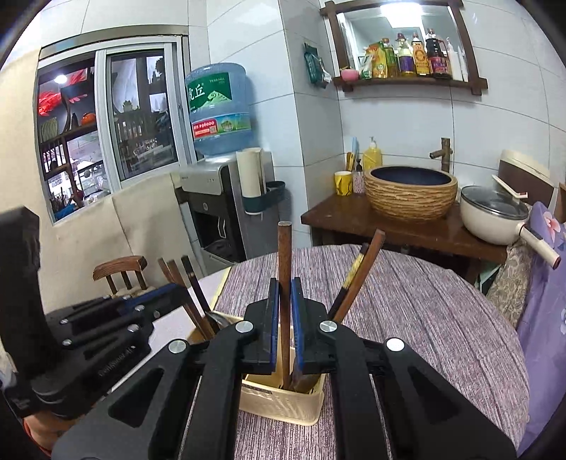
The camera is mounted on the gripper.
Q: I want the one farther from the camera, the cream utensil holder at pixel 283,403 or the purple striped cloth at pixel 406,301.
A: purple striped cloth
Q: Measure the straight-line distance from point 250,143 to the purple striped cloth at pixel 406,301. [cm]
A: 80.2
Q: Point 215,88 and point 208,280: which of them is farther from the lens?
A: point 215,88
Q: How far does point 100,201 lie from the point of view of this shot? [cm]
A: 64.2
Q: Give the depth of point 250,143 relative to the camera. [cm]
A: 86.0
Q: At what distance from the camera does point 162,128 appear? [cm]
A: 85.6
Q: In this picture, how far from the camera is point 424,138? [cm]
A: 79.2
